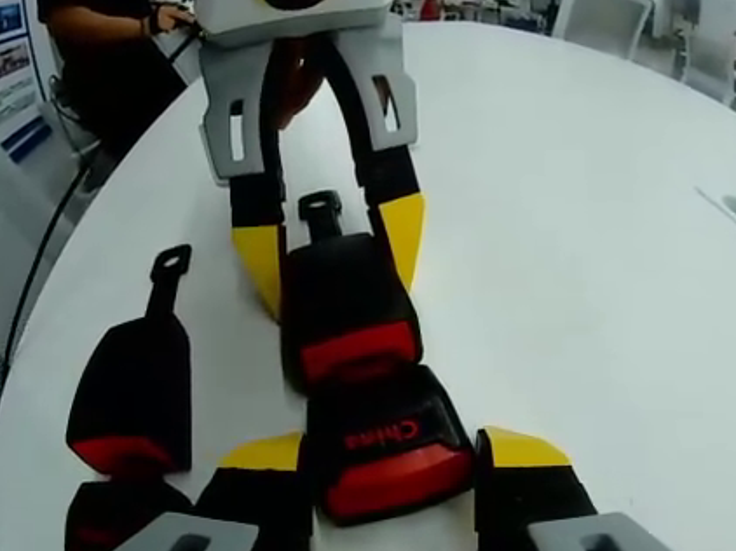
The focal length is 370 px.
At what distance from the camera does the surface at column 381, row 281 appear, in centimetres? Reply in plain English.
Estimated at 14.6cm.
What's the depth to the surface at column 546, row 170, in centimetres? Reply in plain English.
I'd say 25.9cm.
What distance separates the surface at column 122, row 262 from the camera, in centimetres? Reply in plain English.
Somewhere near 24.0cm.
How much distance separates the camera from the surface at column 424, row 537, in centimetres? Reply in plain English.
Approximately 9.9cm.
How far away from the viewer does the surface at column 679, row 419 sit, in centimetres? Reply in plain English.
That's 10.5cm.
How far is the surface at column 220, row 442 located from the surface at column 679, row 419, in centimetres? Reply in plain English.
Estimated: 19.5cm.
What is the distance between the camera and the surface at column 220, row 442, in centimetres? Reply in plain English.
It's about 13.3cm away.
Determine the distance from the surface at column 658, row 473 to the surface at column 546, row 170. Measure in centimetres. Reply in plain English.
approx 23.4cm
